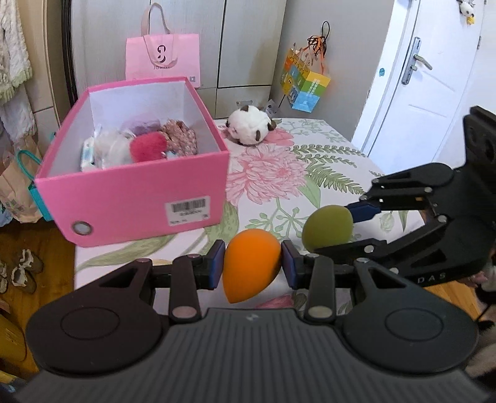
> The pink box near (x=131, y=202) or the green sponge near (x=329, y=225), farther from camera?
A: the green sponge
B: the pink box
B
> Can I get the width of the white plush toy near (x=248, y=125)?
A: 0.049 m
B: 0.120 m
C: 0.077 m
C
